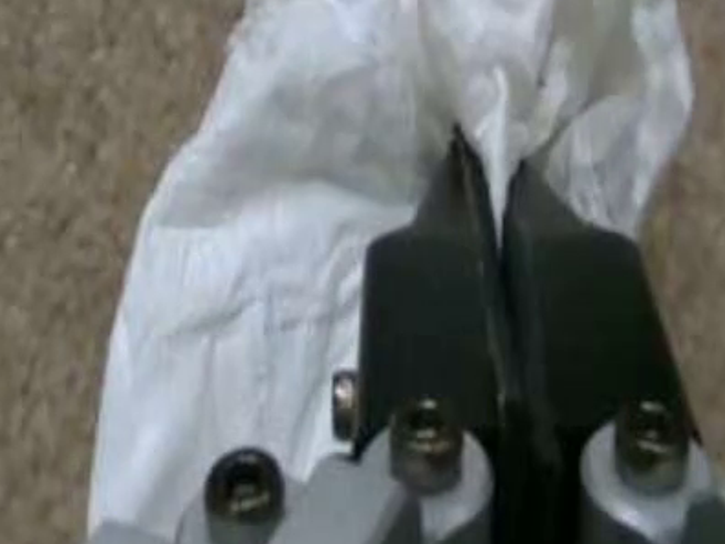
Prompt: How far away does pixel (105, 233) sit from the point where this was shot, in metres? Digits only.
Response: 0.126

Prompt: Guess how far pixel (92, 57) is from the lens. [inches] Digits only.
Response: 5.4

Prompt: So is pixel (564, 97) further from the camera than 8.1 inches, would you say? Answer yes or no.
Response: No

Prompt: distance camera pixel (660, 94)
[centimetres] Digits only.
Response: 13.8

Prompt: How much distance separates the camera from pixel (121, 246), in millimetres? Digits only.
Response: 127

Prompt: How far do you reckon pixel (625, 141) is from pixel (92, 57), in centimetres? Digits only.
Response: 8.2

